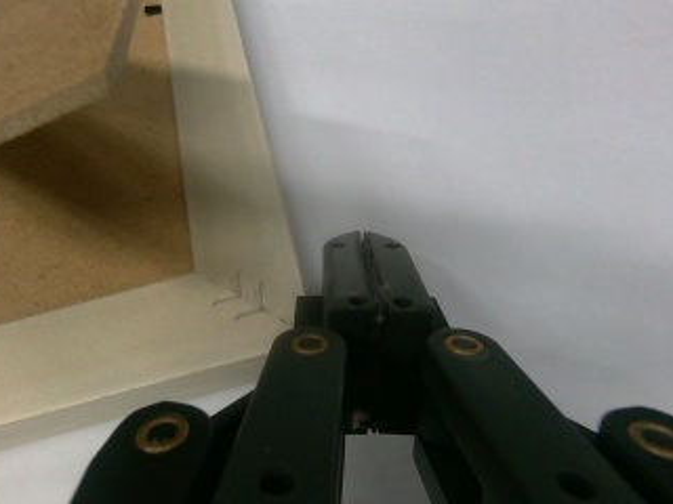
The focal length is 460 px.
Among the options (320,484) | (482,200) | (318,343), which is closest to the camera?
(320,484)

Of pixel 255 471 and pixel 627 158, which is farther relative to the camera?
pixel 627 158

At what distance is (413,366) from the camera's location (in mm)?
79

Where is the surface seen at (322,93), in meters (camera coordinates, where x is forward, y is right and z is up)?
(0.150, -0.005, 0.052)

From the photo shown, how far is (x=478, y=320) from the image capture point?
0.365 feet

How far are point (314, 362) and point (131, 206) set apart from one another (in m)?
0.10

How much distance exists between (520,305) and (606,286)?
21 millimetres

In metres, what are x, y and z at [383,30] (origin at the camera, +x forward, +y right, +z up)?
(0.161, 0.016, 0.078)

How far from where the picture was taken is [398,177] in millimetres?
132

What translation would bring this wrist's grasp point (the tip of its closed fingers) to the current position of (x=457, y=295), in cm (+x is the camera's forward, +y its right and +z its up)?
(0.2, 2.6, -0.4)

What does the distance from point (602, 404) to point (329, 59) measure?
0.13 m

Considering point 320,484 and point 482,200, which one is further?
point 482,200

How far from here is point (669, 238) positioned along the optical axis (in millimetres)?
118

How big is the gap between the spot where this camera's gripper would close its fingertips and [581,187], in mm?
68

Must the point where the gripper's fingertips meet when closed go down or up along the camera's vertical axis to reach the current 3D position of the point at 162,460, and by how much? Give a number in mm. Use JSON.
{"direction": "down", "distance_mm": 18}

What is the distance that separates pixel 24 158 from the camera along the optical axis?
15.4cm

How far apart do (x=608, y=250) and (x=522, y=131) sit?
4.2cm

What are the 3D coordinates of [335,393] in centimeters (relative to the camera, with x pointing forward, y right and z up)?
(6.2, 0.0, -1.9)

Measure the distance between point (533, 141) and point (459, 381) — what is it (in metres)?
0.10

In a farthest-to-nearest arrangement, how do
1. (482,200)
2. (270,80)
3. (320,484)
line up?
(270,80), (482,200), (320,484)

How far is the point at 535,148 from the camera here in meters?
0.13

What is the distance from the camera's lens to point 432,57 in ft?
0.50

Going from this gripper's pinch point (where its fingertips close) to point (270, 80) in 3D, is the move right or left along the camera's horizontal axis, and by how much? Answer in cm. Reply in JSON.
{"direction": "left", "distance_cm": 2.6}

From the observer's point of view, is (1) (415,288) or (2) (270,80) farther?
(2) (270,80)

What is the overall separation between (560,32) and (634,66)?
2.5 cm

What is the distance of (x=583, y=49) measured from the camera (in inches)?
5.91

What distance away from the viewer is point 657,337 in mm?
107
